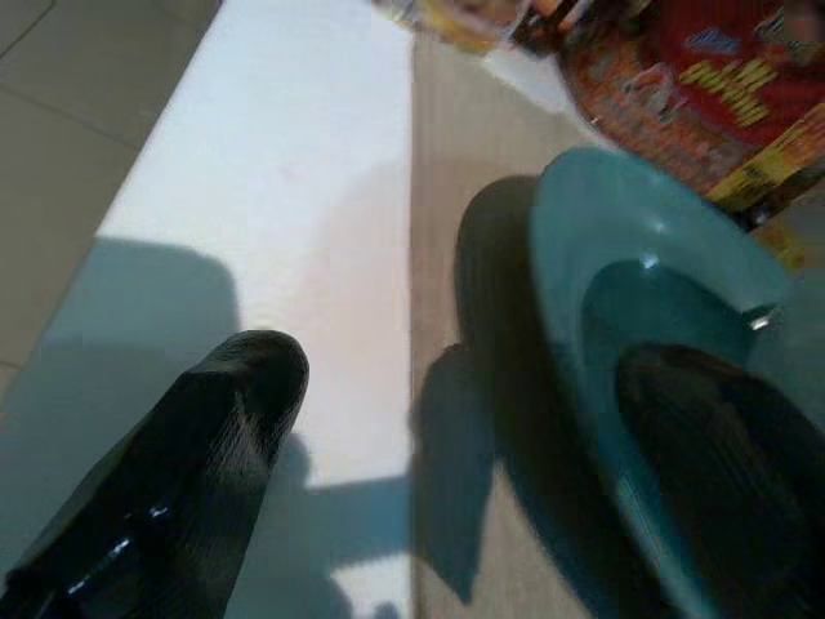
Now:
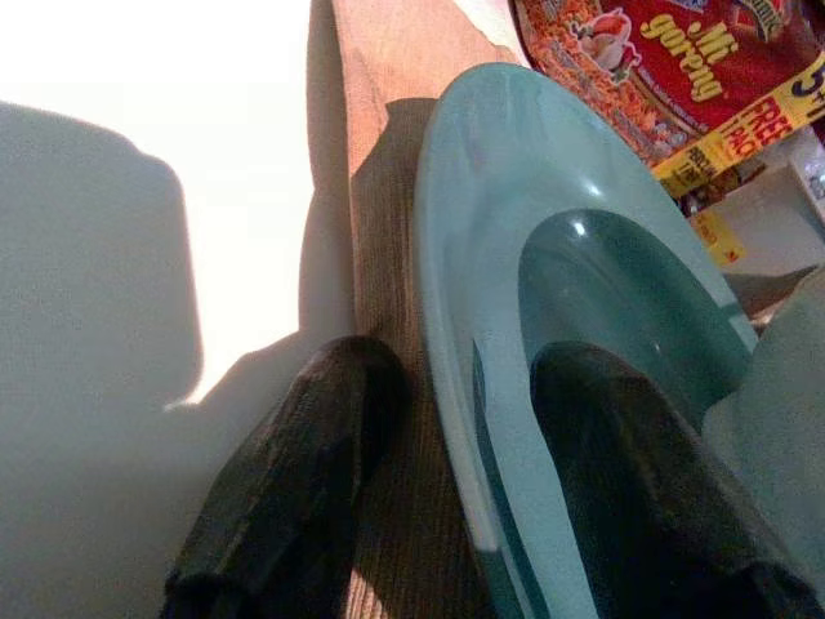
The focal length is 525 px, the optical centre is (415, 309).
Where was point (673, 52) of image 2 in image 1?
[713, 90]
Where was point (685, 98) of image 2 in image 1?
[732, 125]
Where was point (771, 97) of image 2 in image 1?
[817, 111]
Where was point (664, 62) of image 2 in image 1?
[707, 99]
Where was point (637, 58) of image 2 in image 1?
[681, 100]
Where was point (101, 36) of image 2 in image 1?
[315, 187]
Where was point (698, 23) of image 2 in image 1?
[732, 63]
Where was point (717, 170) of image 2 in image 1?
[777, 182]
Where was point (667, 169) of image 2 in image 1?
[725, 188]
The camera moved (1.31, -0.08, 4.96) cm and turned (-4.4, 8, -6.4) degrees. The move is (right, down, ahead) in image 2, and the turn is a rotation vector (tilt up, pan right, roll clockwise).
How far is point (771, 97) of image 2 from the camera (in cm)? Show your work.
Same point in image 1: (817, 111)
Lens distortion: small
Corrected for the turn = (817, 111) rotated by (4.4, -8, 6.4) degrees = (740, 124)
Parallax in x = 740 − 771 = -31 px
Pixels from centre = 740 − 415 = 325 px
Depth = (focal length × move right − pixels from centre × move ahead) ÷ parallax = (525 × 1.31 − 325 × 4.96) ÷ (-31) = (687.75 − 1612) ÷ (-31) = -924.25 ÷ (-31) = 29.8 cm
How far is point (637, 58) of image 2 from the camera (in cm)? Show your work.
Same point in image 1: (681, 100)
Lens distortion: small
Corrected for the turn = (681, 100) rotated by (4.4, -8, 6.4) degrees = (624, 93)
Parallax in y = 93 − 58 = 35 px
Pixels from centre = 93 − 309 = -216 px
Depth = (focal length × move down − pixels from centre × move ahead) ÷ parallax = (525 × (-0.08) − (-216) × 4.96) ÷ 35 = (-42 − (-1071.36)) ÷ 35 = 1029.36 ÷ 35 = 29.4 cm
